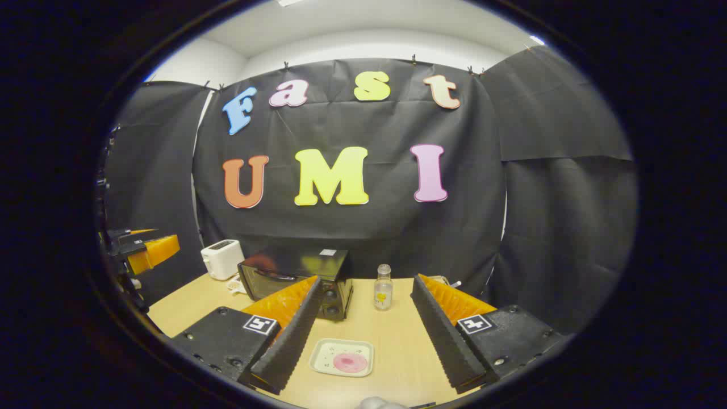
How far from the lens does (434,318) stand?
0.277 ft

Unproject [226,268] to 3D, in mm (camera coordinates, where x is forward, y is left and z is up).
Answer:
(610, 623, -306)

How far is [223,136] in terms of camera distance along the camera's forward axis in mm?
674

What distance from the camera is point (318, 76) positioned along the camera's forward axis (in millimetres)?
757

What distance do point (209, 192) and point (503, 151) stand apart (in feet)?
5.26

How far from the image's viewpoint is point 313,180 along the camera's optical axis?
0.81 m

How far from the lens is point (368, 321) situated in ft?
1.47

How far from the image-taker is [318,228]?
82.4 cm

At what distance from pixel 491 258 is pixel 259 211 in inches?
48.44

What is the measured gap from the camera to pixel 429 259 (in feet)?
2.61

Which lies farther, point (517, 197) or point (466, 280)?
point (466, 280)

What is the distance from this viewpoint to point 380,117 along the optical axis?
76.9 cm

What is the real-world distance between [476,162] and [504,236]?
44.8 centimetres

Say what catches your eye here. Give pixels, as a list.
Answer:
- small tray (324, 355)
- pink donut (350, 363)

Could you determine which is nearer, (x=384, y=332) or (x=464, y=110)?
(x=384, y=332)

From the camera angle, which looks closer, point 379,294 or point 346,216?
point 379,294

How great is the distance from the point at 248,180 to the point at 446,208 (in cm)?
96.4

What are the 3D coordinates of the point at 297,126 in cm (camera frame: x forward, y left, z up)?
(78.8, 33.2, 47.5)
